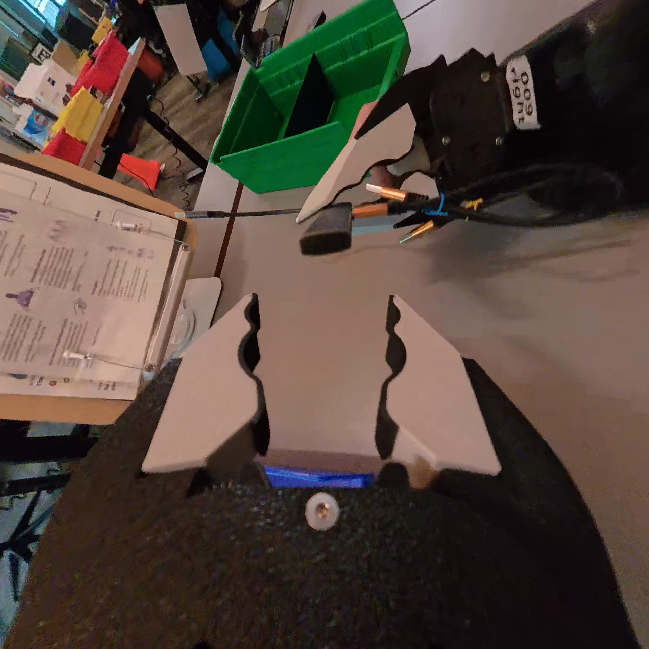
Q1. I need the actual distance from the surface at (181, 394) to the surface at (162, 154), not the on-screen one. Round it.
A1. ~409 centimeters.

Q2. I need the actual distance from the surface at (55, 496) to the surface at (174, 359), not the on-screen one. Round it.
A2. ~296 centimeters.

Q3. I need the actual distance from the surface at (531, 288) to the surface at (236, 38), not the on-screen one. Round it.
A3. ~89 centimeters.

